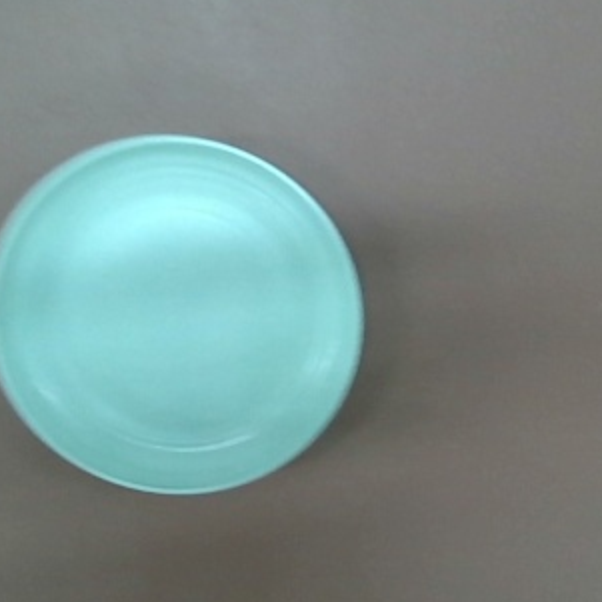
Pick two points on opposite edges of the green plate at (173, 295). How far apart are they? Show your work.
Physical span: about 19.6 cm
Edges: (174, 137), (174, 493)
Span in the image = 493 - 137 = 356 px
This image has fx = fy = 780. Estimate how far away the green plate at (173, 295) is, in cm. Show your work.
Depth = focal length * physical span / span in the image = 780 * 19.6 / 356 = 42.9 cm
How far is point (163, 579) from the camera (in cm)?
48.4
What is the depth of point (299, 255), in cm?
43.0
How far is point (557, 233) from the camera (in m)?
0.45
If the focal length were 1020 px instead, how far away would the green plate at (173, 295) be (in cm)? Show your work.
Depth = focal length * physical span / span in the image = 1020 * 19.6 / 356 = 56.2 cm
